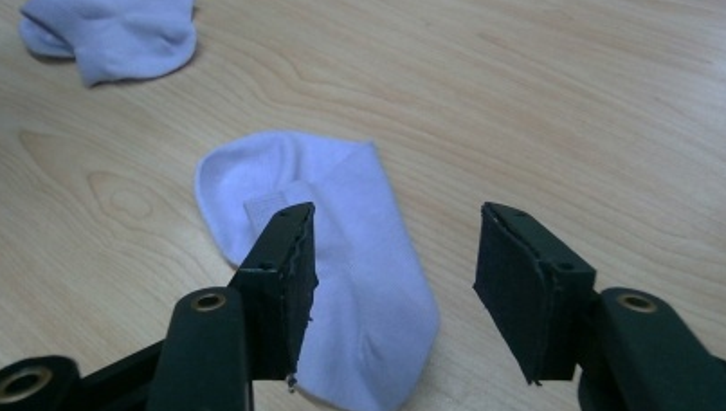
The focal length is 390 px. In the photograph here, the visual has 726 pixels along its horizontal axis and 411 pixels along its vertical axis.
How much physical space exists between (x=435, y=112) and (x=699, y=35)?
209 millimetres

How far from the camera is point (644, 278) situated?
169 mm

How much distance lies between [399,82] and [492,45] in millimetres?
74

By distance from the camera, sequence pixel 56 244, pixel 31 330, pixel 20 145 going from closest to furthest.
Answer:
pixel 31 330 < pixel 56 244 < pixel 20 145

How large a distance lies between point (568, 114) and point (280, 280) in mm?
215

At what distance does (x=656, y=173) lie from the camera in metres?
0.201

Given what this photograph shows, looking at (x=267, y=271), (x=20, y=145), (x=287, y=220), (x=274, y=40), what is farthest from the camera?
(x=274, y=40)

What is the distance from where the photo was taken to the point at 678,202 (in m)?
0.192

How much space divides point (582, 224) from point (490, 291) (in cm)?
12.3

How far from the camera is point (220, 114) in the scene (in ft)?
0.730

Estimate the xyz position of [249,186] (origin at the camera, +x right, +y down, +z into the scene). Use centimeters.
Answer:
(-5.5, -0.9, 19.0)

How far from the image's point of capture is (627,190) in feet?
0.642

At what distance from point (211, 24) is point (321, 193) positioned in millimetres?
175

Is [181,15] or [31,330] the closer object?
[31,330]

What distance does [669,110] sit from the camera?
0.228m

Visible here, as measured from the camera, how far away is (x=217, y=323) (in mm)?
61

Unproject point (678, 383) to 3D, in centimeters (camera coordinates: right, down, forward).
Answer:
(4.0, 2.2, 4.9)

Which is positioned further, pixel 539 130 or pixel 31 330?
pixel 539 130

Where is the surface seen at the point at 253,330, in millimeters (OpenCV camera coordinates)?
(-20, 23, 71)

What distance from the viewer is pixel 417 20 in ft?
0.904

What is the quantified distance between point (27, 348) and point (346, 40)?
232 millimetres

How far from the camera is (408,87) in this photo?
9.32 inches

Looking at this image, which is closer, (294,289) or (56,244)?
(294,289)
